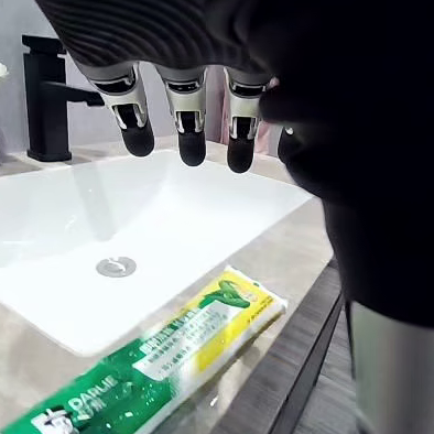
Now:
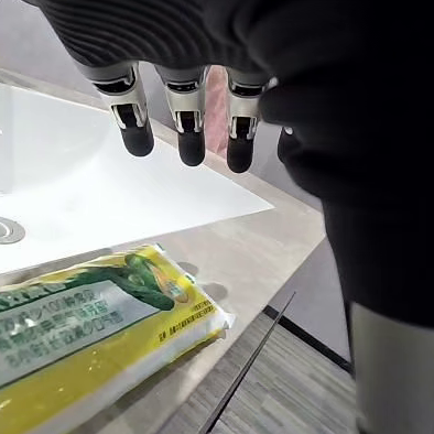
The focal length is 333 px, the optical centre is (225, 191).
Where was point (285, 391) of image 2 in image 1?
hidden
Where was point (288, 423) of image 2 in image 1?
hidden
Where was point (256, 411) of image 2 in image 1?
hidden
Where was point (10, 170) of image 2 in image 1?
[110, 220]
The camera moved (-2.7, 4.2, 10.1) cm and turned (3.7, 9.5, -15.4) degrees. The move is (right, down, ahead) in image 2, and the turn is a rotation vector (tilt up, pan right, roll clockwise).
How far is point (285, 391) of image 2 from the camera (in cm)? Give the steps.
Same point in image 1: hidden, so can't triangulate
Depth ≈ 115.6 cm
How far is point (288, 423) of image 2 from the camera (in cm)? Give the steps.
Same point in image 1: hidden, so can't triangulate
Depth ≈ 104.3 cm
